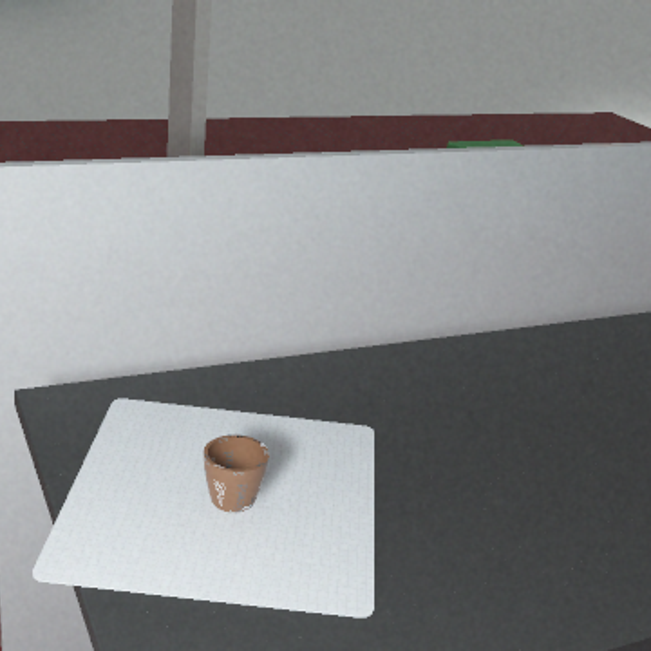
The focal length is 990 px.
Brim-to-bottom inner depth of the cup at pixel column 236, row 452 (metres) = 0.060
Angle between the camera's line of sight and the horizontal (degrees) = 26
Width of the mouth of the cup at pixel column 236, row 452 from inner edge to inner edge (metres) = 0.064
